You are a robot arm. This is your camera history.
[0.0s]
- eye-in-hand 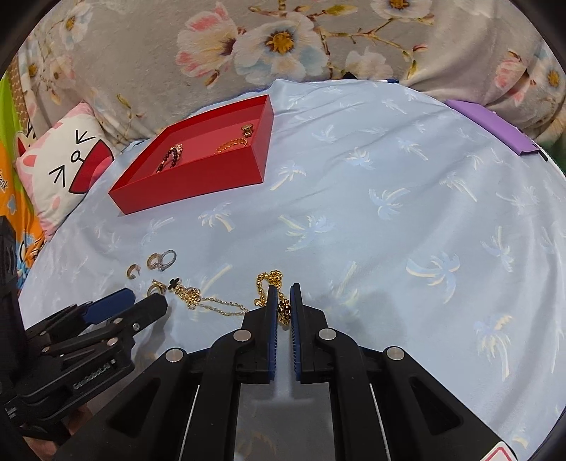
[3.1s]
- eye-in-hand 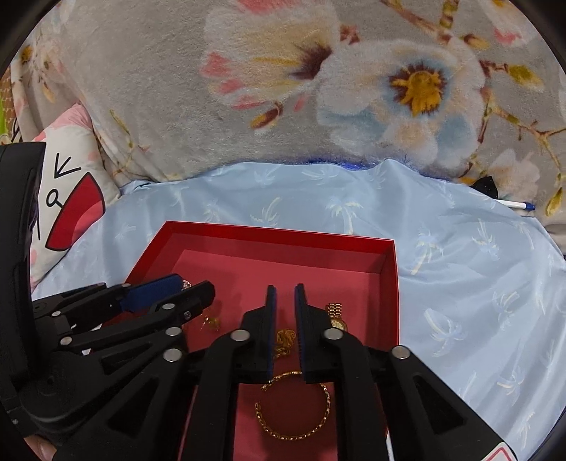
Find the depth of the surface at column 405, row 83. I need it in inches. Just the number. 6.6
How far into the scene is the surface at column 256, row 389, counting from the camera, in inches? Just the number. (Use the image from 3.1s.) 5.7
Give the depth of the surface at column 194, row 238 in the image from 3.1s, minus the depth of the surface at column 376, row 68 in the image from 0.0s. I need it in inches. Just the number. -6.1
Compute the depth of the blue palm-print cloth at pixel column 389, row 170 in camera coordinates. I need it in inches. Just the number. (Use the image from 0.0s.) 8.6
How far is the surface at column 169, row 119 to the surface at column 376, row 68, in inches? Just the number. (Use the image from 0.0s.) 23.3
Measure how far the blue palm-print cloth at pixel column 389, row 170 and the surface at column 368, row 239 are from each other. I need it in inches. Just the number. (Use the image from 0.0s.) 4.2
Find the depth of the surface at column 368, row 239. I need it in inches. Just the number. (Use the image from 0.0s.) 6.5
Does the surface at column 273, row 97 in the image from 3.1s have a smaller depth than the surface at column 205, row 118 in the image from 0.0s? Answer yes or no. Yes
